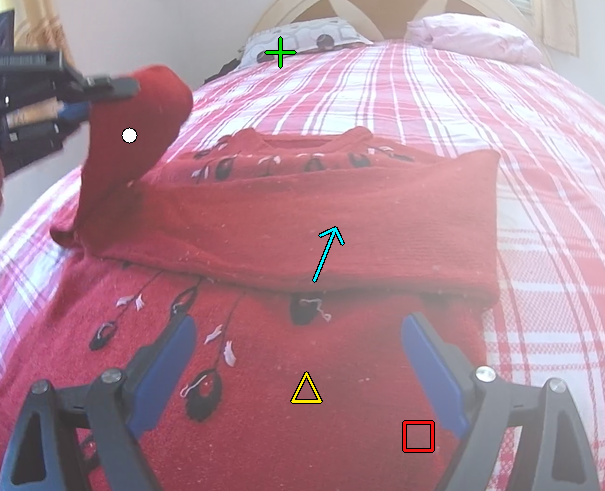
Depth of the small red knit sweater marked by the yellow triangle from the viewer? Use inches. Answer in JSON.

{"result_in": 4.8}

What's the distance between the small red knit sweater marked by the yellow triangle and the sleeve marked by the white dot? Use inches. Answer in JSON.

{"result_in": 8.3}

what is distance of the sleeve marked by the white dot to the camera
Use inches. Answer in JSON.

{"result_in": 7.1}

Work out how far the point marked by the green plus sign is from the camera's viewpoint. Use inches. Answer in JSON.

{"result_in": 40.6}

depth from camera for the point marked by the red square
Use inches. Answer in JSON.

{"result_in": 3.6}

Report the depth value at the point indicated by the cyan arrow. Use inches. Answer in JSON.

{"result_in": 7.0}

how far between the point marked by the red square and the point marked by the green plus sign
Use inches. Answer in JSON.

{"result_in": 51.7}

